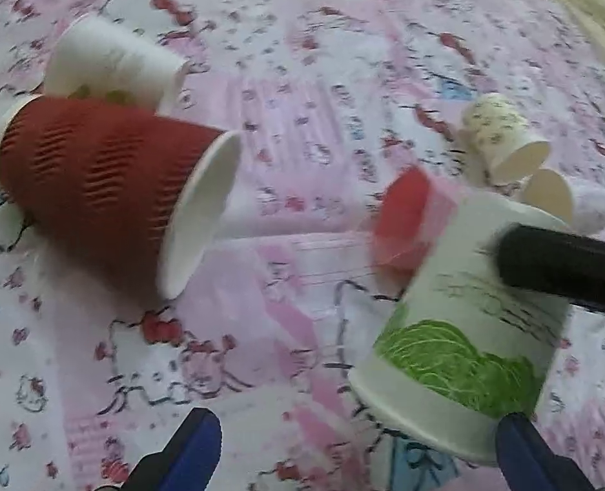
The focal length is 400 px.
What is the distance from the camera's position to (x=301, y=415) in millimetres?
190

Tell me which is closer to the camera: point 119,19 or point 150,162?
point 150,162

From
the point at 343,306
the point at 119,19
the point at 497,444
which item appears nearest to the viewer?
the point at 497,444

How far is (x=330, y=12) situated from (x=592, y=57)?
68.9 cm

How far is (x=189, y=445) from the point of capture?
92 mm

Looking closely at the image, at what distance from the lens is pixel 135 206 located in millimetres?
150

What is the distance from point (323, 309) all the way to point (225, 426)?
0.292 ft

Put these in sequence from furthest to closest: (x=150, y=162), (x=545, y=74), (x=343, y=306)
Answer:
(x=545, y=74) → (x=343, y=306) → (x=150, y=162)

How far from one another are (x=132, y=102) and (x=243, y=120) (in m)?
0.089

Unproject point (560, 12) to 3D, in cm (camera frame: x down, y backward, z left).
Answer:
(-61.7, -70.9, -59.3)

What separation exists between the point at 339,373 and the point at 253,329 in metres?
0.053

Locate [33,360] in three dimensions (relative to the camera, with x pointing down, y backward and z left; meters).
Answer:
(0.049, -0.159, 0.136)

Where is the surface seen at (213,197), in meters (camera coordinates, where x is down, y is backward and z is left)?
(-0.027, -0.215, 0.049)

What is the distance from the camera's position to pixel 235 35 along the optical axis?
32.3 cm

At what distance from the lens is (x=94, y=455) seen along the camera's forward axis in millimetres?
147

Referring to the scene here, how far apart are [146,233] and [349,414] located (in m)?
0.136

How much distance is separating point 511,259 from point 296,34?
329mm

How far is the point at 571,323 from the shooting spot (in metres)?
0.282

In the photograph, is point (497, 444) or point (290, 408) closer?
point (497, 444)

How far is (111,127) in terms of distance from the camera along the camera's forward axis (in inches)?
6.27

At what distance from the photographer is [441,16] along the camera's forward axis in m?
0.455

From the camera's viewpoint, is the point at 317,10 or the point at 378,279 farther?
the point at 317,10

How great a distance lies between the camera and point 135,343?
186mm
